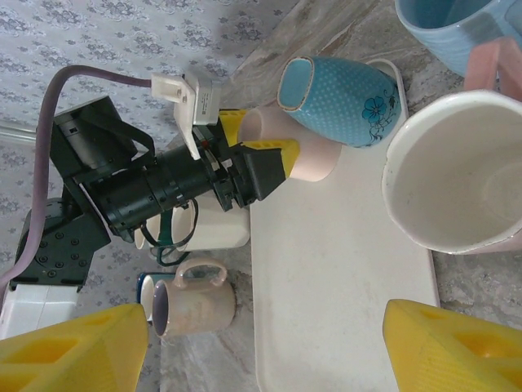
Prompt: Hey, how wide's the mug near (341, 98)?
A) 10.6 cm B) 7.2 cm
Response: B

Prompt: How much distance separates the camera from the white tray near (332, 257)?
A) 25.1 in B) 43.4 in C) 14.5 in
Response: C

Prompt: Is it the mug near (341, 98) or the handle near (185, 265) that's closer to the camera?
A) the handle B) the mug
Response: B

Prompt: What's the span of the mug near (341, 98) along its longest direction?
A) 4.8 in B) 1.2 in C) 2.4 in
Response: A

